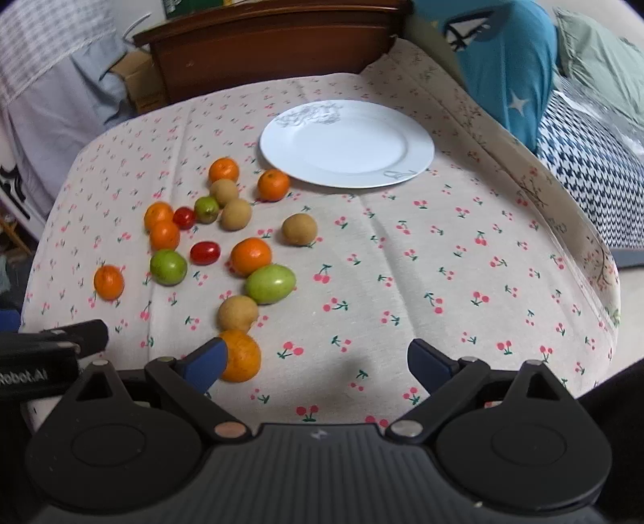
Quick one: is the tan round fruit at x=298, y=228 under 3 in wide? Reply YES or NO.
YES.
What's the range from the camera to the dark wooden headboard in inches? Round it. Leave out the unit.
16
